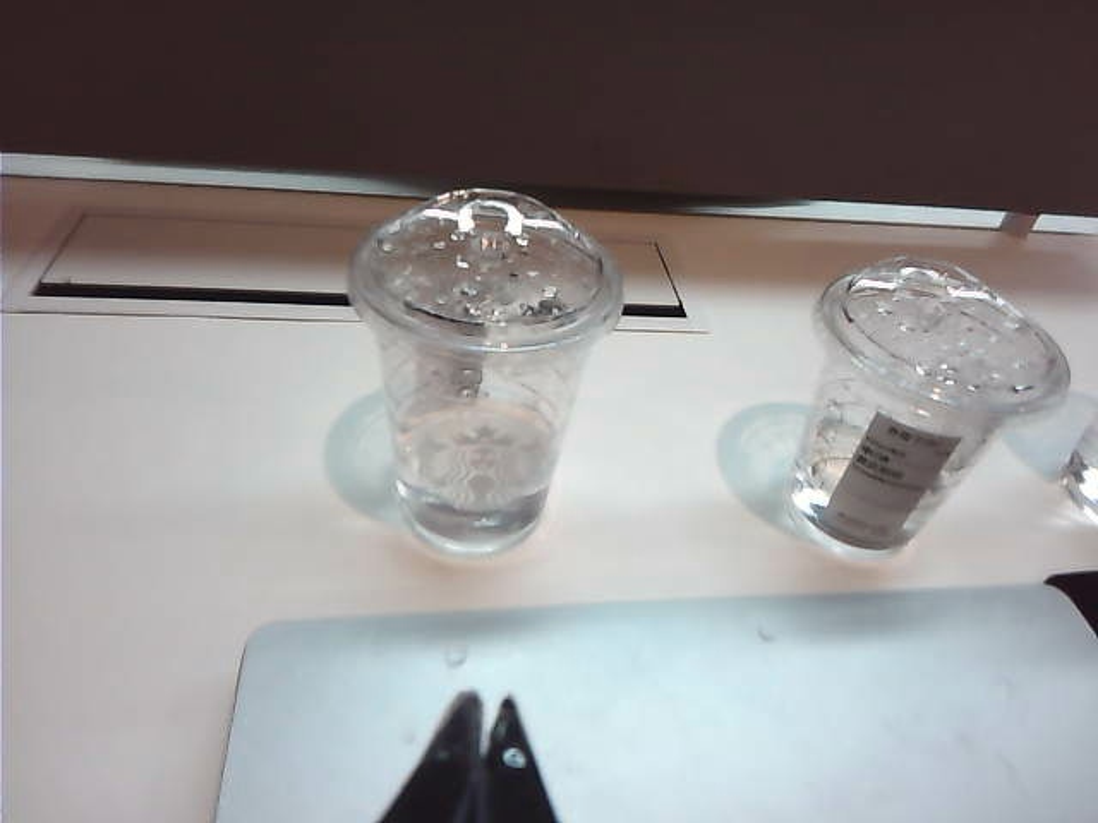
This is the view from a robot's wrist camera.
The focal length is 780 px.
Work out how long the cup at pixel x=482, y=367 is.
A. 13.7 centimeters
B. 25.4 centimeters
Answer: A
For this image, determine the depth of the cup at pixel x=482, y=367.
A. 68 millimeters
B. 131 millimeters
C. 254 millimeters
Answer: C
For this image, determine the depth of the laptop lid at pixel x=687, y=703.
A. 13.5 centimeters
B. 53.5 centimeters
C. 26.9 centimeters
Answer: C
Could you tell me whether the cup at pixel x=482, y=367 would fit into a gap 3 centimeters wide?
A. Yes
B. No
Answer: B
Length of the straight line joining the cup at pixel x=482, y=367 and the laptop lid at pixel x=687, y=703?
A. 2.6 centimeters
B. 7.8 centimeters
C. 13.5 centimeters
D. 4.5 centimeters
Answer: C
